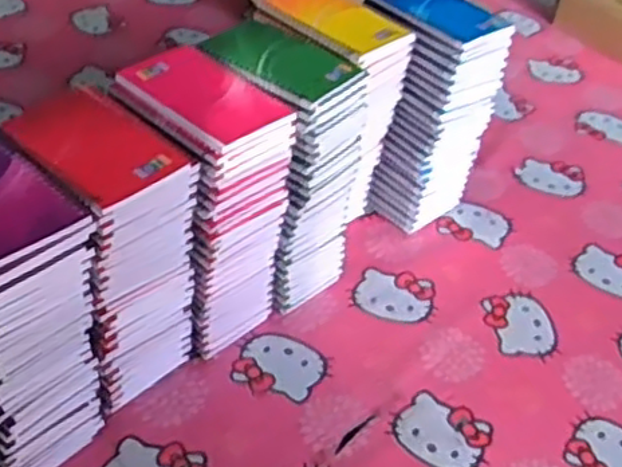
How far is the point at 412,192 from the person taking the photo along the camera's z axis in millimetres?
926

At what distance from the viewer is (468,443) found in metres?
0.753

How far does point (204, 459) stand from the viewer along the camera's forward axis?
2.305ft

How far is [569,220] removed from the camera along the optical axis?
39.88 inches

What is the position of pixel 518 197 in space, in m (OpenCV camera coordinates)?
(0.255, -0.044, 1.036)

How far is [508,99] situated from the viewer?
120.5 centimetres

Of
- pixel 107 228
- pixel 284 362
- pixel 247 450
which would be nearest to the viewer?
pixel 107 228

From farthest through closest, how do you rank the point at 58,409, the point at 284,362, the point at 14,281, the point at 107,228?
1. the point at 284,362
2. the point at 58,409
3. the point at 107,228
4. the point at 14,281

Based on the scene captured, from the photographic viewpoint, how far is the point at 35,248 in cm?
52.1

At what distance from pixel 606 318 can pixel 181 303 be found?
463 mm

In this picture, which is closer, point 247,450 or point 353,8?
point 247,450

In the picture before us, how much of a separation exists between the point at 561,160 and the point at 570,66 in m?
0.266

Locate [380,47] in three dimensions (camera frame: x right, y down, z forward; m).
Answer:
(0.064, -0.175, 0.783)

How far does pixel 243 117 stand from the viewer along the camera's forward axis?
25.45 inches

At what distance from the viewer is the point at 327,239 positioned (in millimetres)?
832

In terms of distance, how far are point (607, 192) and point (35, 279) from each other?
2.535ft

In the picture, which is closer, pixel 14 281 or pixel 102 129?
pixel 14 281

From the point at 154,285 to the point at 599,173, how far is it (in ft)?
2.199

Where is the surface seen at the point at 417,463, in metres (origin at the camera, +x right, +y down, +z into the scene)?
(0.092, 0.201, 0.730)

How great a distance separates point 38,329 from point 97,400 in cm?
13.2

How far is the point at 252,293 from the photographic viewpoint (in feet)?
2.588

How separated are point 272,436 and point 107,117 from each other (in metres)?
0.309

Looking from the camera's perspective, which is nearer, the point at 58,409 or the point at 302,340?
the point at 58,409
